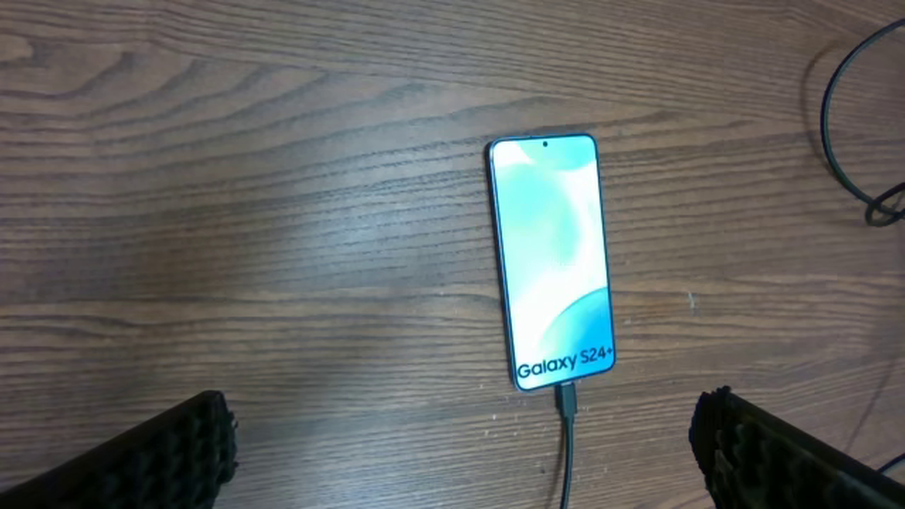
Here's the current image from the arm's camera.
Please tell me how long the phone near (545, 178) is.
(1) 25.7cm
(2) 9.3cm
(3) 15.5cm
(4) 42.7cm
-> 3
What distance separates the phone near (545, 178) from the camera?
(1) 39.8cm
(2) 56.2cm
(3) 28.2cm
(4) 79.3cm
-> 3
